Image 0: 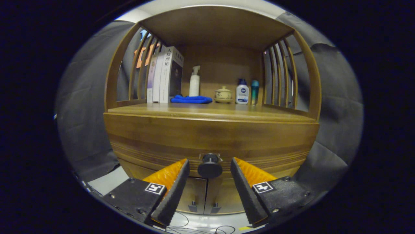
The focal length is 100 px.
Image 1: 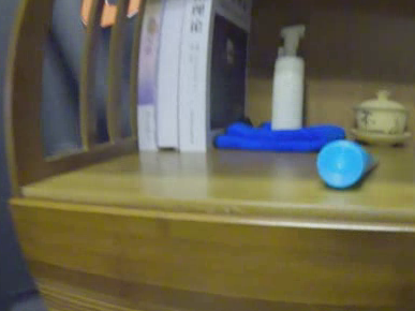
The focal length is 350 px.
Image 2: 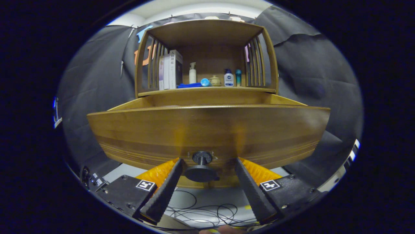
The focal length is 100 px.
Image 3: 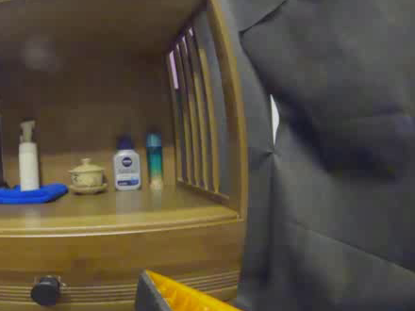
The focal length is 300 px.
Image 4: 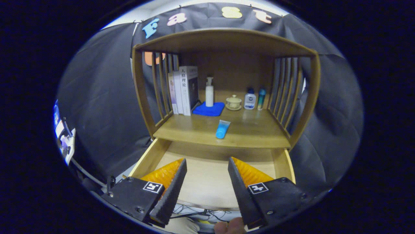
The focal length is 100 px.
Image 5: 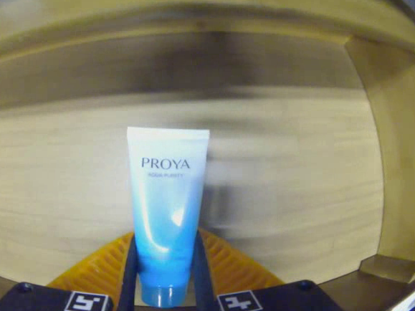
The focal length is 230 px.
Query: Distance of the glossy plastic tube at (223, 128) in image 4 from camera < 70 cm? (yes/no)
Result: yes
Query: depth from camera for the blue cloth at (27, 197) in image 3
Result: 52.9 cm
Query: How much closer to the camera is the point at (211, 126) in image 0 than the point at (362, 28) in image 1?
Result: 36.6 cm
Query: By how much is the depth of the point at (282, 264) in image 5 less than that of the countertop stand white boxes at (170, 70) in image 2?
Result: 26.8 cm
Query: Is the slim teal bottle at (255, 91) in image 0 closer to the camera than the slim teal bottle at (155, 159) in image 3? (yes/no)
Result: yes
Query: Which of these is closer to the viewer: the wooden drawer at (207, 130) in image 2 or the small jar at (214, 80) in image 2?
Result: the wooden drawer
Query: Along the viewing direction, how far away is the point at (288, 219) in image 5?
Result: 18.5 cm
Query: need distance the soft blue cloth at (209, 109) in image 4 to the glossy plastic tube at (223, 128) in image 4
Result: 22.1 cm
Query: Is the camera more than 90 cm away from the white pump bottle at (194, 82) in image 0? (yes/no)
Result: no
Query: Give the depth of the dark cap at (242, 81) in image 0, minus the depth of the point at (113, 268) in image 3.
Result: 10.7 cm
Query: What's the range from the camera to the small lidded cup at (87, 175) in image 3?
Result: 64.0 cm
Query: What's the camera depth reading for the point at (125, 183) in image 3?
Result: 70.3 cm
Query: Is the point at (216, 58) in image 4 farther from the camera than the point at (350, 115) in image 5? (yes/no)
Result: yes
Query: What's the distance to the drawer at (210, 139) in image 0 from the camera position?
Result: 15.2 cm
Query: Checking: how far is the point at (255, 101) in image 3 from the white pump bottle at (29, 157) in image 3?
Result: 86.1 cm
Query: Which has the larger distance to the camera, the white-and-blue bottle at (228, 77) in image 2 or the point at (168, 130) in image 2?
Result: the white-and-blue bottle at (228, 77) in image 2
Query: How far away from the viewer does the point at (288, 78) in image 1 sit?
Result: 51.4 cm
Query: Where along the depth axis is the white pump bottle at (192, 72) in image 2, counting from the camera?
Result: 56.7 cm
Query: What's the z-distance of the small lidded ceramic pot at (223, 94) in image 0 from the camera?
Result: 44.7 cm
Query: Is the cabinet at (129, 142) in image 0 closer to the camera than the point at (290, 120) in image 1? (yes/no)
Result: yes
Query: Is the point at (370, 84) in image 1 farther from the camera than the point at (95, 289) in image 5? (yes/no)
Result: yes
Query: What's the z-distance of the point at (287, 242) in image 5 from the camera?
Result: 18.0 cm
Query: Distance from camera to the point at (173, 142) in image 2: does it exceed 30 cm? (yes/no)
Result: no
